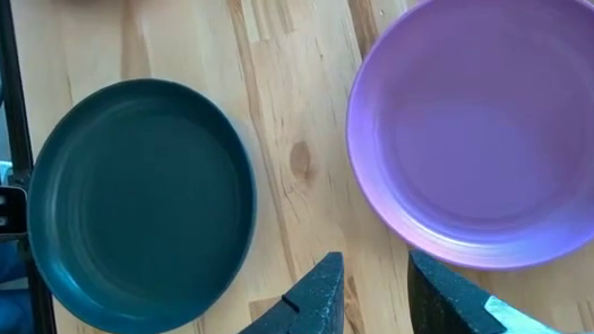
The range from the camera to the purple plate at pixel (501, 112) is 10.6 in.
The left/right displacement of the purple plate relative to the tool tip is 4.2 in right.
